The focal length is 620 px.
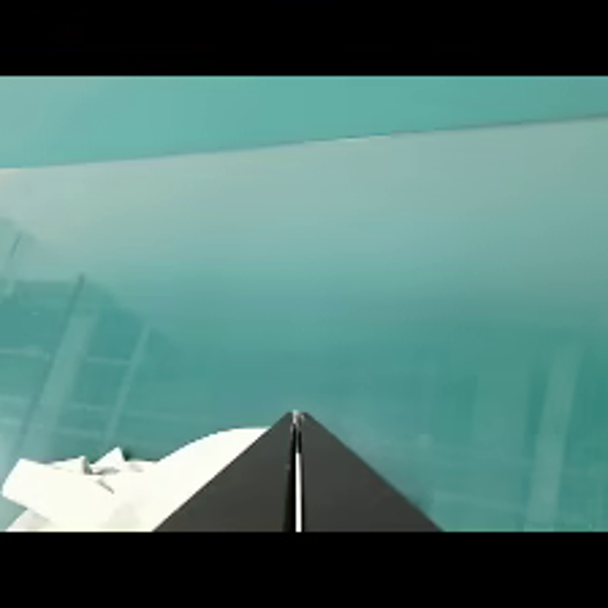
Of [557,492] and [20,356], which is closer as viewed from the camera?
[557,492]

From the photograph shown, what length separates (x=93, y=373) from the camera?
0.664 m

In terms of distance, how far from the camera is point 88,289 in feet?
2.374

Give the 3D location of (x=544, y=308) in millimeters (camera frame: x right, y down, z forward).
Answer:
(225, -24, 500)

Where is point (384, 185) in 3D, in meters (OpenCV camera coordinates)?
(0.119, -0.151, 0.618)

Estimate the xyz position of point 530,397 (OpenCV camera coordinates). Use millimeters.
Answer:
(203, 46, 474)

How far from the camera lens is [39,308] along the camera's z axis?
74.4 cm

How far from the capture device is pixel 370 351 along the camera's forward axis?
0.541m

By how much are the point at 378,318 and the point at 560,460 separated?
0.186 metres

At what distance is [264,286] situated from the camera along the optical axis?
2.041 ft

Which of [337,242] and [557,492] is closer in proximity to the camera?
[557,492]

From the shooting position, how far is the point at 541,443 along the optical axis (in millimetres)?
458

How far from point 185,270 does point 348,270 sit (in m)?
0.186

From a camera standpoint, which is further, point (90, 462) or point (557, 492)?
point (90, 462)

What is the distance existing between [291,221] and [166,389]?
0.705 feet

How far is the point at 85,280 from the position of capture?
73.1 cm

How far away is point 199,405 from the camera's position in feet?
1.938

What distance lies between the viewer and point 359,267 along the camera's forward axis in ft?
1.925

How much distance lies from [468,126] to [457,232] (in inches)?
4.91

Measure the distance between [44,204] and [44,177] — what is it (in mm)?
50

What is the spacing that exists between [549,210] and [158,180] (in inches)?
17.33
